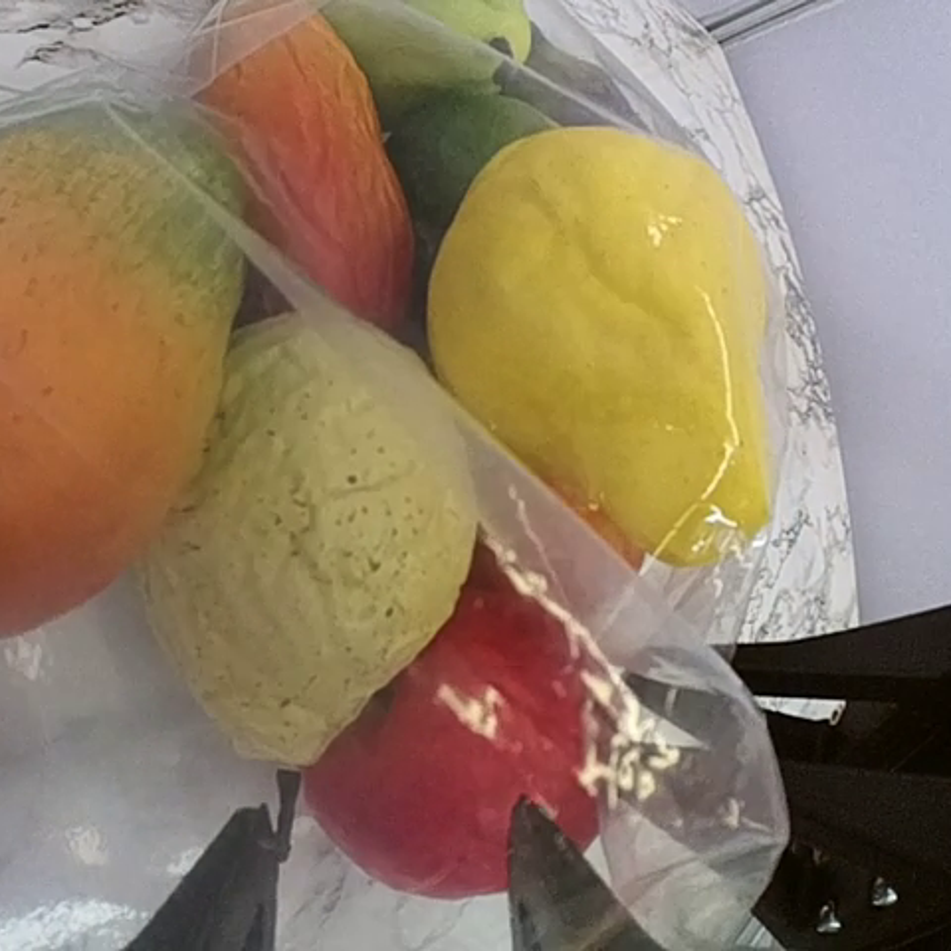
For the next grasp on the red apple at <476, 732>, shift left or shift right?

right

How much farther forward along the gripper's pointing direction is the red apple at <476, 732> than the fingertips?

0.023m

